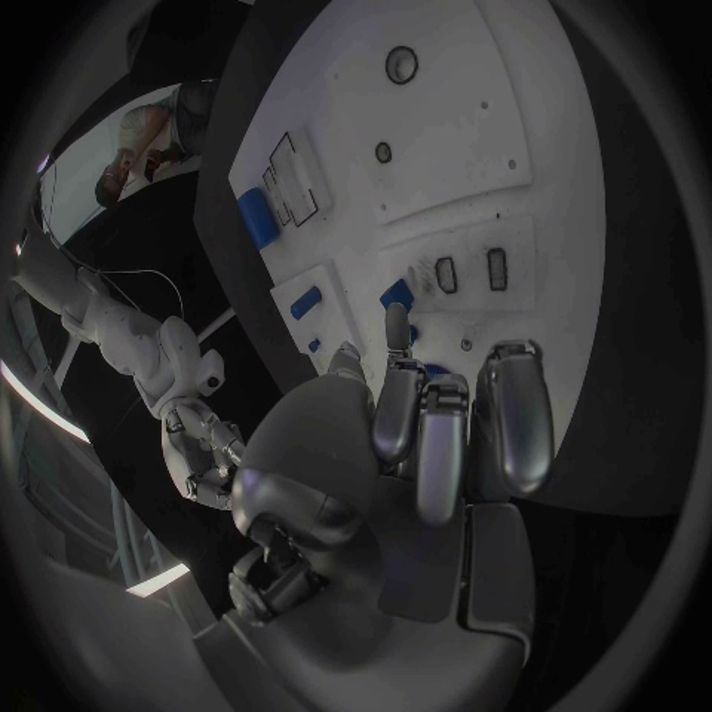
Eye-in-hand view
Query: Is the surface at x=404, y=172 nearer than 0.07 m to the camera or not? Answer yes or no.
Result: no
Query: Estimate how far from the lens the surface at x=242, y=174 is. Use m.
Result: approx. 0.218 m
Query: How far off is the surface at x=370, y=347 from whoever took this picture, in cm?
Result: approx. 25.8 cm
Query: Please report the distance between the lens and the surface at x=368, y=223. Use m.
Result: approx. 0.163 m
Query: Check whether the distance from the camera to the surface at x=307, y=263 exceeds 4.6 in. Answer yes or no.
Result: yes
